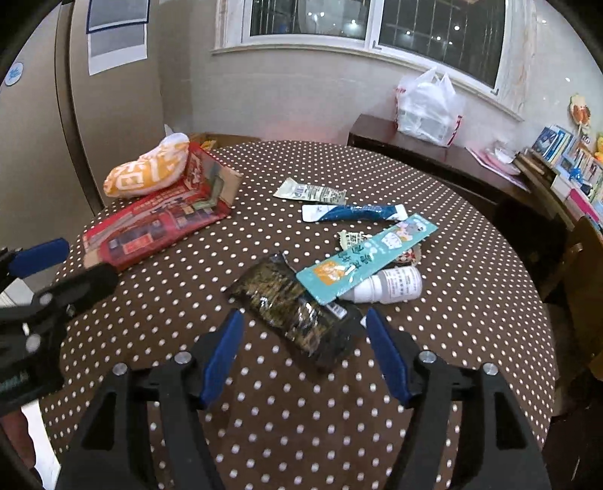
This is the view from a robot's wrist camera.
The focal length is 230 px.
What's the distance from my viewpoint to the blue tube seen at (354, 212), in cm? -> 21.8cm
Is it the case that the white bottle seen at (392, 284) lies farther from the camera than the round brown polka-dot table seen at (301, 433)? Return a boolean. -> true
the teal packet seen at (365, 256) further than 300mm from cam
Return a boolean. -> false
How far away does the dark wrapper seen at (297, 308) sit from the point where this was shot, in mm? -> 140mm
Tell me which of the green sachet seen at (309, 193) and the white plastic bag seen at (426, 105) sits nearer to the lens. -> the green sachet
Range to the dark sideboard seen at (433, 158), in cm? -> 59.4cm
